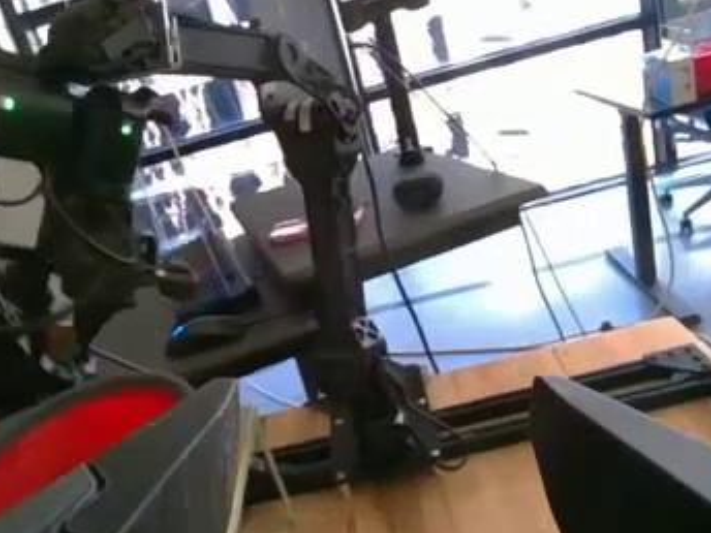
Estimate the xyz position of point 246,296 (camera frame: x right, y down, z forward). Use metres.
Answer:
(-0.184, 0.051, 1.126)

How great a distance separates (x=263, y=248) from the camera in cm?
117.5

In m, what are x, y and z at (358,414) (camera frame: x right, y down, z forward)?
(0.003, 0.169, 0.762)

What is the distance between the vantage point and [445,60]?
3.556 metres

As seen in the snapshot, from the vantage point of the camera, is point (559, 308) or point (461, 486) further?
point (559, 308)

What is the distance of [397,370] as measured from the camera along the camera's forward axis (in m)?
0.750

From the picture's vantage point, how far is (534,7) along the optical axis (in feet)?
11.406

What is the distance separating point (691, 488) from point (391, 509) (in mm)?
672

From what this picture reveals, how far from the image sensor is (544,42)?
352.7 centimetres

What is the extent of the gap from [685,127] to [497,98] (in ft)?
3.055

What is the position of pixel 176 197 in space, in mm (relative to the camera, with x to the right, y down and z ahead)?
(-1010, -389, 3750)

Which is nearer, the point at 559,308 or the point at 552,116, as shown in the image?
the point at 559,308

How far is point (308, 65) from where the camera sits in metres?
0.640

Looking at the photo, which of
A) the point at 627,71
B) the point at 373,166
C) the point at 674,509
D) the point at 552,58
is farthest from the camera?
the point at 552,58

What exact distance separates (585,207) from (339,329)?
3221 mm

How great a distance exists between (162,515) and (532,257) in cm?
333.2

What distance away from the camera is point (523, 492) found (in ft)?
2.212

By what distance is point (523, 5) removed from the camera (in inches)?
136.73

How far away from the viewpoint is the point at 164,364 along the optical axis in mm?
1001

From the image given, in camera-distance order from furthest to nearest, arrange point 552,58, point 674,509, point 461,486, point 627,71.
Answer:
point 552,58
point 627,71
point 461,486
point 674,509

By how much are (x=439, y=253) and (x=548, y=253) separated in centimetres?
234.2

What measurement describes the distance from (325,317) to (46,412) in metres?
0.288

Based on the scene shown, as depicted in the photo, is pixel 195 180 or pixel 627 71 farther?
pixel 195 180
